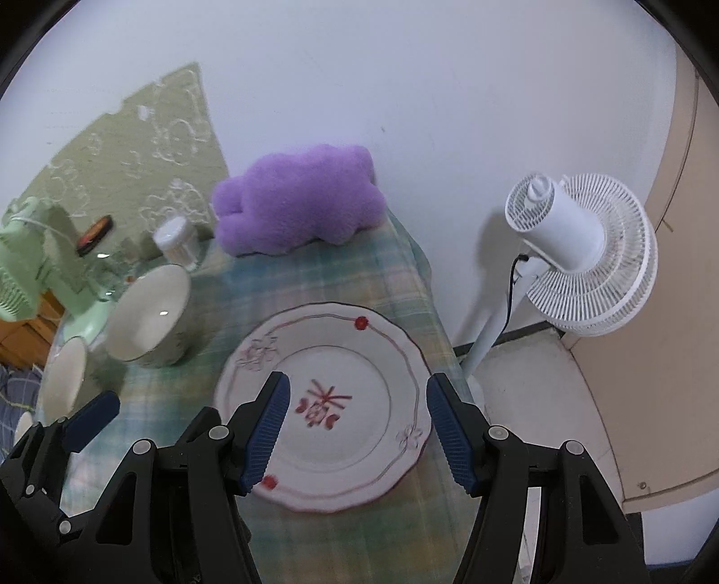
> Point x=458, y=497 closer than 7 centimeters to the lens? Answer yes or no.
no
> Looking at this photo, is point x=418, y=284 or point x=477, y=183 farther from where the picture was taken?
point x=477, y=183
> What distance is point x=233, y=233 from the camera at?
~32.2 centimeters
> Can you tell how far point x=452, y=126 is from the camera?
~33.4 centimeters
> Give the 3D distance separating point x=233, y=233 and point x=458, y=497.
~37.2 centimeters
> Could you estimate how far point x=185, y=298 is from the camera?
~22.5 centimeters
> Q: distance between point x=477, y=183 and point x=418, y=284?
~27.1 centimeters
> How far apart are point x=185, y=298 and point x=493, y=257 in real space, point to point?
~60.0 centimeters
